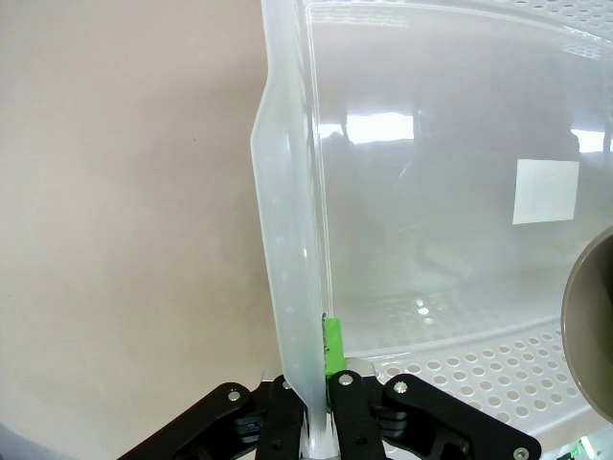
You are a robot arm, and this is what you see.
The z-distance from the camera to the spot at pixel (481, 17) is 143 millimeters.
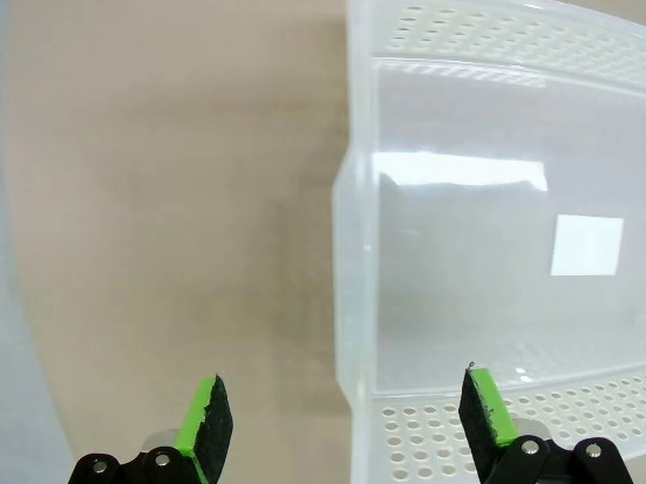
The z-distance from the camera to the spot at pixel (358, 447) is 160 millimeters.
